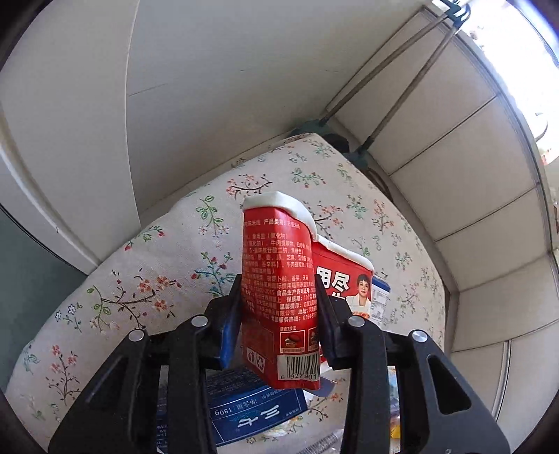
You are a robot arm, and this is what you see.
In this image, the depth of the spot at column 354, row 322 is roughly 7.4 cm.
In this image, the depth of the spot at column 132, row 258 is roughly 15.5 cm.
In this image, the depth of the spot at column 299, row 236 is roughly 9.7 cm.
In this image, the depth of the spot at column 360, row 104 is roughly 71.8 cm.
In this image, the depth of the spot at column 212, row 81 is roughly 25.5 cm.
